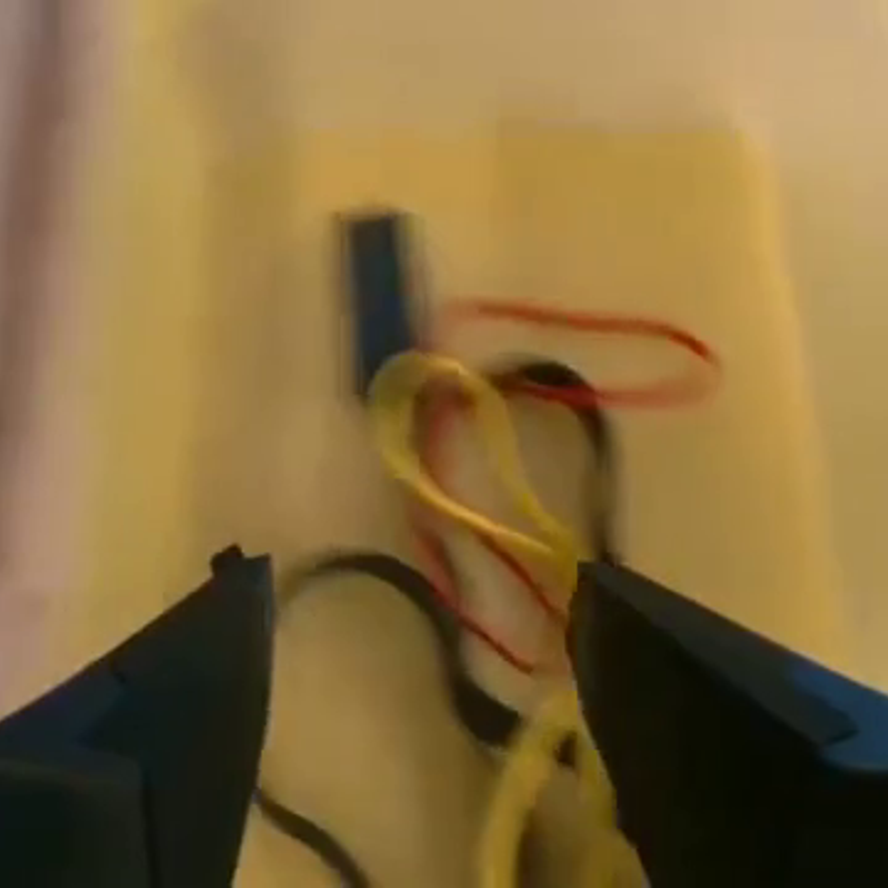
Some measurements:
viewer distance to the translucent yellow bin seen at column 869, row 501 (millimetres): 205
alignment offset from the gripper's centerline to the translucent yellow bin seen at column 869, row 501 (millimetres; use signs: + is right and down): [122, 30]
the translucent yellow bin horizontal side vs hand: right
